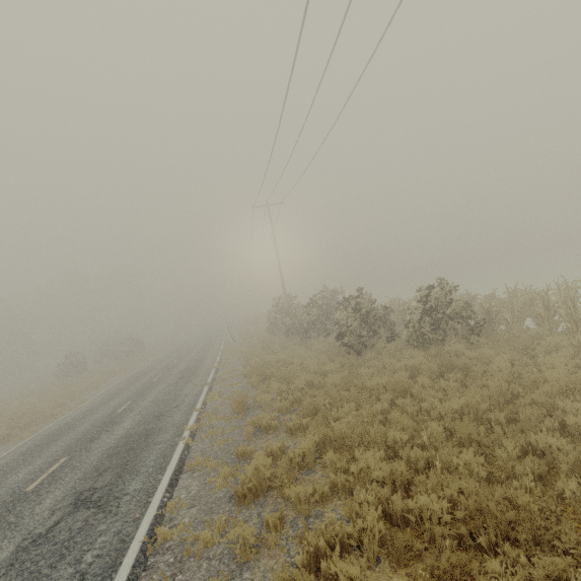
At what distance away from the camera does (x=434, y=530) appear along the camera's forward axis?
4330 millimetres

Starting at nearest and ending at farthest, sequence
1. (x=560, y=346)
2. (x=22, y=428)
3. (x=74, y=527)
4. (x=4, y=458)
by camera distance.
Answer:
(x=74, y=527)
(x=560, y=346)
(x=4, y=458)
(x=22, y=428)

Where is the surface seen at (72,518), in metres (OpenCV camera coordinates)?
(-4.24, 4.46, 6.57)

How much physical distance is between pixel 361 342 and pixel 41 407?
20.0 meters

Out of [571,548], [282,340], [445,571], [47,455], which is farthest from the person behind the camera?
[282,340]

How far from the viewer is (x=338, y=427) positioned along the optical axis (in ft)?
24.7

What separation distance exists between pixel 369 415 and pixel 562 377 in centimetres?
414

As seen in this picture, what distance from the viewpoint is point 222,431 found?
9563mm

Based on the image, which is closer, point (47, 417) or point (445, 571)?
point (445, 571)

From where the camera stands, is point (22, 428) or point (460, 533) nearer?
point (460, 533)

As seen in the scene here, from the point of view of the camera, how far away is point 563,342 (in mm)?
9317

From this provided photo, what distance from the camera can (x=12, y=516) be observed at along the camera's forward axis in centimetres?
718

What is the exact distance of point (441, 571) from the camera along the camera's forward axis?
339cm

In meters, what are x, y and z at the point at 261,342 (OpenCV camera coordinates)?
(-2.26, 4.09, 25.64)

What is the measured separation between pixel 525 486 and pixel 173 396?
526 inches

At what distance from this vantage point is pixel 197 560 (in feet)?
16.2

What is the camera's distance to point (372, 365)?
12206 mm

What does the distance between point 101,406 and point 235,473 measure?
12.5 meters

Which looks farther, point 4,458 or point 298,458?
point 4,458
